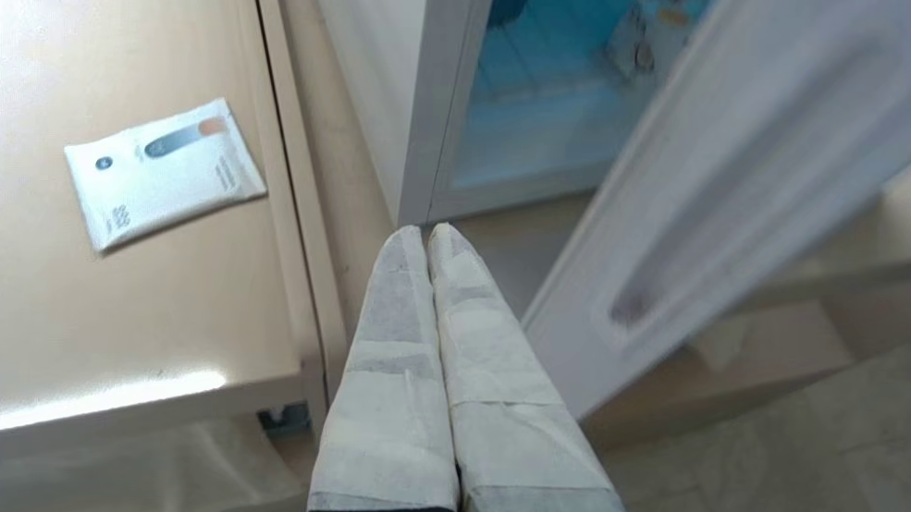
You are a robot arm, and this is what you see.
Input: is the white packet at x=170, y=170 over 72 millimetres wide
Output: yes
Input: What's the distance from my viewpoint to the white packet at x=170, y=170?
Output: Depth: 45.2 centimetres.
